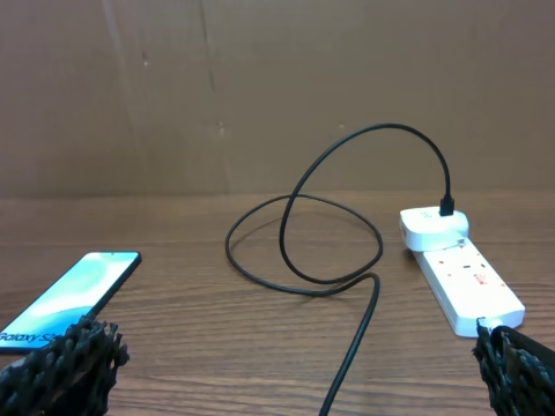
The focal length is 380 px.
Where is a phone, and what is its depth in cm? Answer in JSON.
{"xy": [79, 295], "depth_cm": 39.8}
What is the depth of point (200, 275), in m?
0.433
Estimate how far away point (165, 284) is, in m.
0.420
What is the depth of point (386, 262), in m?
0.433
